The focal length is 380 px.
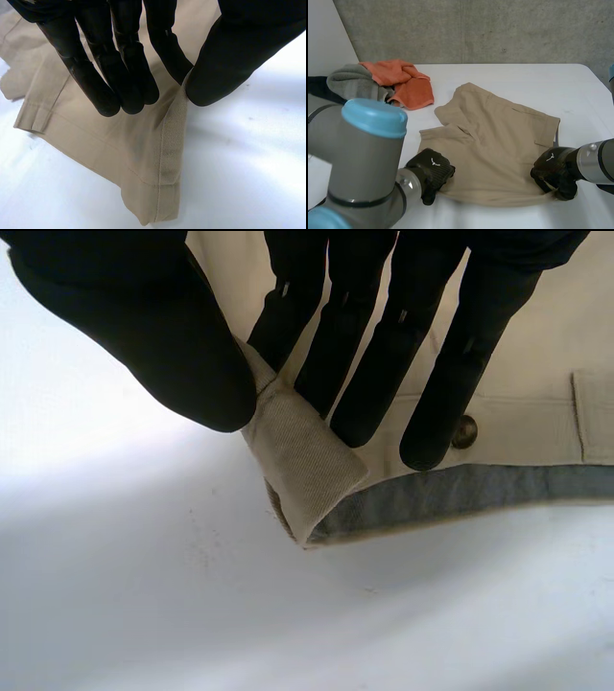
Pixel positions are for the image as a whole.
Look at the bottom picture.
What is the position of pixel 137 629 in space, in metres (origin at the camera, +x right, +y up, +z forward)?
(-0.082, -0.086, 0.186)

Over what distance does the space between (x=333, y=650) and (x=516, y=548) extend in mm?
116

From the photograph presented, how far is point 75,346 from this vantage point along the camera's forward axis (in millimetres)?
186

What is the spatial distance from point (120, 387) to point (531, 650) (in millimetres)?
260

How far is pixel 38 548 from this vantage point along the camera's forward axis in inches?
7.18

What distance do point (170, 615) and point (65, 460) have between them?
9.3 centimetres

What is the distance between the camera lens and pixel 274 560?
0.639 feet

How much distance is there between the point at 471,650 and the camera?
204 mm

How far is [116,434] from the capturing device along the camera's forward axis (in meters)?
0.187

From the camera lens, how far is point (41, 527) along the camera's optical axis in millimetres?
183

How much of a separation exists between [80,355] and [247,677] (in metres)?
0.183

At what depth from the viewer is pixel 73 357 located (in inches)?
7.31

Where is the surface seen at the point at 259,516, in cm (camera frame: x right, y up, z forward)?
(-2.3, -3.1, 19.5)

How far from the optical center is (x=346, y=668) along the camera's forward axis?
19.7cm

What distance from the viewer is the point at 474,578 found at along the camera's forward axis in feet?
0.675

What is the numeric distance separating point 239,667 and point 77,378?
16.7 cm

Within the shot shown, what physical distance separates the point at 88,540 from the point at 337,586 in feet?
0.417

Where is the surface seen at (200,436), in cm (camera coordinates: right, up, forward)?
(-5.3, 1.1, 19.2)
